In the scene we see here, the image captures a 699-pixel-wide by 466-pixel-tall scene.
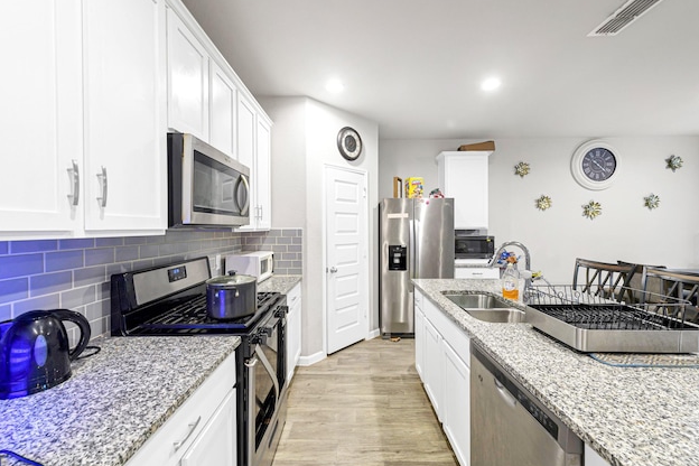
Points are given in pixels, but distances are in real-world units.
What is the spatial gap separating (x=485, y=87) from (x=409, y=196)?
152 centimetres

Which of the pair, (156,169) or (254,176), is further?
(254,176)

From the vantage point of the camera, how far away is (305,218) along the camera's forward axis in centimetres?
306

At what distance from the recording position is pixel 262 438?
1525 millimetres

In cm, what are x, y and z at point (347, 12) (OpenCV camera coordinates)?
(-1, -132, 188)

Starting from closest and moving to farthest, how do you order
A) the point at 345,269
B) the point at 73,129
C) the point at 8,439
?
the point at 8,439
the point at 73,129
the point at 345,269

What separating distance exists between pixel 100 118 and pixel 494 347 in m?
1.51

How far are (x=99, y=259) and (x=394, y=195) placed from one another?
3.39 metres

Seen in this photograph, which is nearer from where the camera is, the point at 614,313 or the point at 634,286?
the point at 614,313

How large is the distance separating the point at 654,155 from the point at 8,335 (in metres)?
6.76

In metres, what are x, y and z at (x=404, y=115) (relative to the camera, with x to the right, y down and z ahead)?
(0.64, -1.36, 3.66)

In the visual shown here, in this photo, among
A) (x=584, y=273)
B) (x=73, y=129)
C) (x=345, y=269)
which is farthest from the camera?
(x=584, y=273)

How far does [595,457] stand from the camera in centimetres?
72

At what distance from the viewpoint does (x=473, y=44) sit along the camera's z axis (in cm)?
222

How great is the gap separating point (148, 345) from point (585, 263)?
2946mm

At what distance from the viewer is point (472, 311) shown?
72.4 inches

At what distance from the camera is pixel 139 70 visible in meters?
1.14

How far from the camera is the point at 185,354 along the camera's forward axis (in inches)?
44.5

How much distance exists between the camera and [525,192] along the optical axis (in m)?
4.67

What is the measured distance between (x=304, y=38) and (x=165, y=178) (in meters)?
1.46

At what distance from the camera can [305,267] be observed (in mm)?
3086

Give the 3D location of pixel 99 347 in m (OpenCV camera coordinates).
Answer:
(-0.93, 0.43, 1.17)

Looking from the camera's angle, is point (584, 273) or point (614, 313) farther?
point (584, 273)
